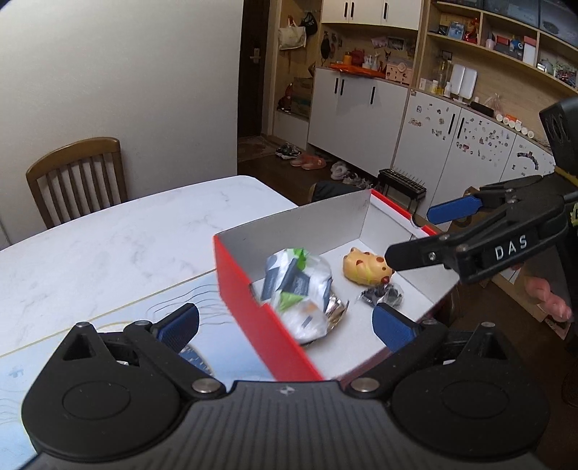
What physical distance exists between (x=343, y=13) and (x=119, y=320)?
8.329 feet

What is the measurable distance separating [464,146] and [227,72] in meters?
1.488

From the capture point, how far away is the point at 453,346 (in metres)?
0.077

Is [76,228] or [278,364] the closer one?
[278,364]

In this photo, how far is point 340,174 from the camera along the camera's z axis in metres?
2.375

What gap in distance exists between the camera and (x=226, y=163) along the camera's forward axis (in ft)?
4.491

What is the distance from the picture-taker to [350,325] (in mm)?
351

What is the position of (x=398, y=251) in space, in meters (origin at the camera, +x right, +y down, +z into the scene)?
(0.077, 0.007, 0.174)

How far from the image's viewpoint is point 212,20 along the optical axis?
86.3 centimetres

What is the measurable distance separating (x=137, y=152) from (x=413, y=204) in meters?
1.788

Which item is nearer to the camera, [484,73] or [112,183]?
[112,183]

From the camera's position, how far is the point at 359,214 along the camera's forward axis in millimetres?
459

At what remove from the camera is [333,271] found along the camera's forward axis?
1.414ft

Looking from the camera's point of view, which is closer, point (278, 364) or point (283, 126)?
point (278, 364)

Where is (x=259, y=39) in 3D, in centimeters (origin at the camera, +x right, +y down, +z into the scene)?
(-29.8, -224.7, 239.2)

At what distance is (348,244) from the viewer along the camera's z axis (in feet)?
1.591

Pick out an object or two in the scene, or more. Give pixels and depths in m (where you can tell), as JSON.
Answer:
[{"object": "yellow red-spotted toy", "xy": [365, 269], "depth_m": 0.381}, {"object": "foil wrapper", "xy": [336, 310], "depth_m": 0.323}, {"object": "red box", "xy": [253, 289]}, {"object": "white packet", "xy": [296, 285], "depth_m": 0.303}]

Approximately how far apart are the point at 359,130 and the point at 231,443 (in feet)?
7.677
